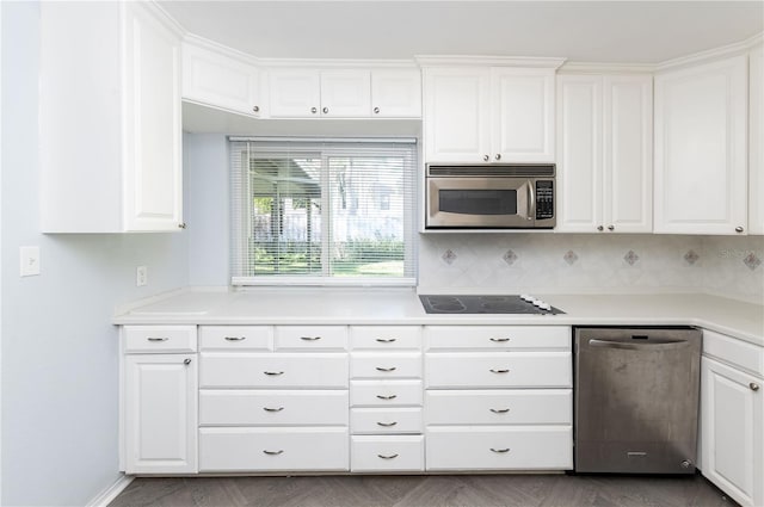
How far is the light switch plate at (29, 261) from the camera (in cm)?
156.9
